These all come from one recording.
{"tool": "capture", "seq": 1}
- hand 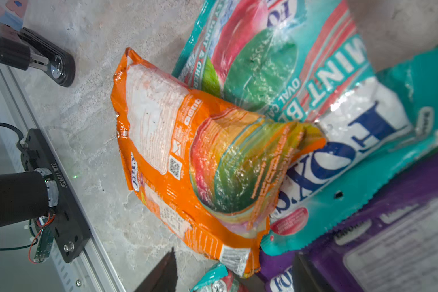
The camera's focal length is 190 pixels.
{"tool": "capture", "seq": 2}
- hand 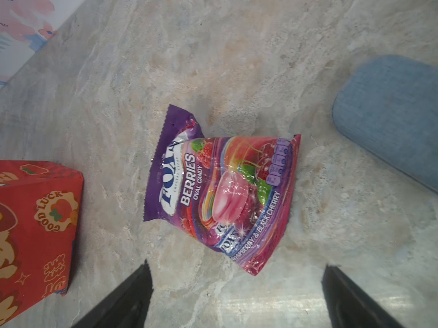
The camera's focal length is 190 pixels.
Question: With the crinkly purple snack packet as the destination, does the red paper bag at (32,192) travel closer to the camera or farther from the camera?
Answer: Closer

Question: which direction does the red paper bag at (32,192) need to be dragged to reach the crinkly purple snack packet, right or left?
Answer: Right

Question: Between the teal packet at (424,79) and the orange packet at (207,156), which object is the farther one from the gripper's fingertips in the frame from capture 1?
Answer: The teal packet

